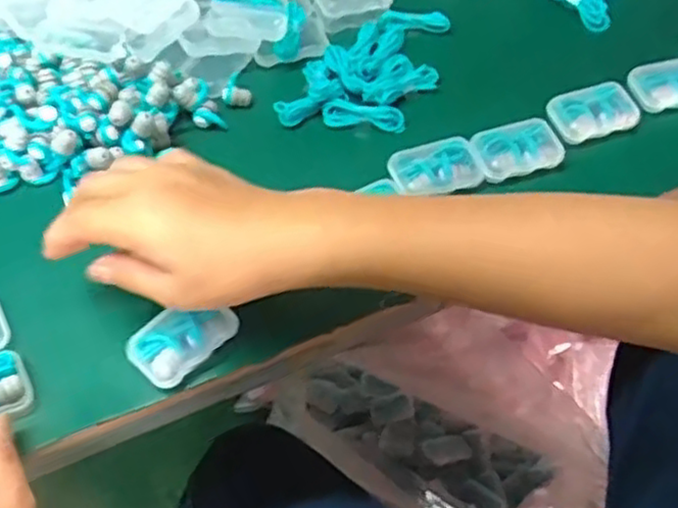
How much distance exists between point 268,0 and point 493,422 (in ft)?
1.864

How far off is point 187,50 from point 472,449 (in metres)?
0.597

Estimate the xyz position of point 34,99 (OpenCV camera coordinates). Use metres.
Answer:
(-0.198, -0.100, 0.462)

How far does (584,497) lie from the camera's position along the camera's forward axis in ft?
2.281

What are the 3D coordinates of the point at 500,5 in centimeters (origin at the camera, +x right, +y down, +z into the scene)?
(13.2, -20.3, 58.5)

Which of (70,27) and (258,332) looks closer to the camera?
(258,332)

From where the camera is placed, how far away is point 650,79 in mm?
511

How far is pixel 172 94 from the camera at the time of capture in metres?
0.476

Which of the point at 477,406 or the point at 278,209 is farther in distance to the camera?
the point at 477,406

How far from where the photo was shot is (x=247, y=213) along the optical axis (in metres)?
0.328

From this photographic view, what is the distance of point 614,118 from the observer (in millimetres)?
490

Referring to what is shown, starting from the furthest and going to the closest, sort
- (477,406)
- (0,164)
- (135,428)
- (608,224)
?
(477,406) → (0,164) → (135,428) → (608,224)

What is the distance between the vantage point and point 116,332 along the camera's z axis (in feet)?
1.326

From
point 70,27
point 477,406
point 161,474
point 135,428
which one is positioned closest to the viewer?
point 135,428

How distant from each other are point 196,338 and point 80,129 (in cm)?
16.0

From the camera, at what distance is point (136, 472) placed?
1104 millimetres

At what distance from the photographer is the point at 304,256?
33.3cm

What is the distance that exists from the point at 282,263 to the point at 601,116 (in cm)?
27.6

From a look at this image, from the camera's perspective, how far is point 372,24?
0.535 m

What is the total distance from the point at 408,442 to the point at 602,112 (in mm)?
539

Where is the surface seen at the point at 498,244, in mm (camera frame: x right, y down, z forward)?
(72, -4, 324)

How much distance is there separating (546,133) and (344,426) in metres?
0.531

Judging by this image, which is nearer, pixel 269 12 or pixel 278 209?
pixel 278 209
